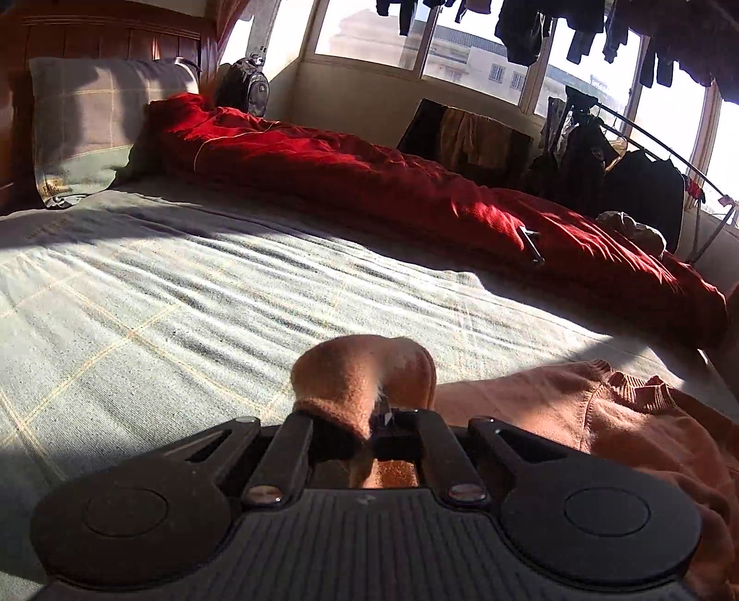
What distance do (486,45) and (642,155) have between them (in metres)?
1.25

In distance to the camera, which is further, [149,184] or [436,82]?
[436,82]

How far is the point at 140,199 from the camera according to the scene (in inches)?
23.72

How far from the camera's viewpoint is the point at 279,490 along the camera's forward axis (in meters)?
0.06

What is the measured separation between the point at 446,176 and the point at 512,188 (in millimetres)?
1001

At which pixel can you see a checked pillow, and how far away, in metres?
[101, 124], 0.540 metres

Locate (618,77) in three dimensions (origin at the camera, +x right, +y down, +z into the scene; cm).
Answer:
(182.4, -169.2, 153.1)

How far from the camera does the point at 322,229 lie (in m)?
0.63

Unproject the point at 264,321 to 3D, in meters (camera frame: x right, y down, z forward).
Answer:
(-0.108, 0.010, 0.358)

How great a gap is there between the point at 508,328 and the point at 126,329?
0.49 m

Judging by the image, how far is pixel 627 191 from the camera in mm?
1501

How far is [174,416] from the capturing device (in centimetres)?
22.4

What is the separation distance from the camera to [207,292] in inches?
14.68

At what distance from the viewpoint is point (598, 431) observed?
29.8cm

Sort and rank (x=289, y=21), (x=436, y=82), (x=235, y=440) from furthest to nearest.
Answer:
(x=436, y=82) > (x=289, y=21) > (x=235, y=440)

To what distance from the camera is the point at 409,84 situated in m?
1.92

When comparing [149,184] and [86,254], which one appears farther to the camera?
[149,184]

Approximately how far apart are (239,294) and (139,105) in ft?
2.40
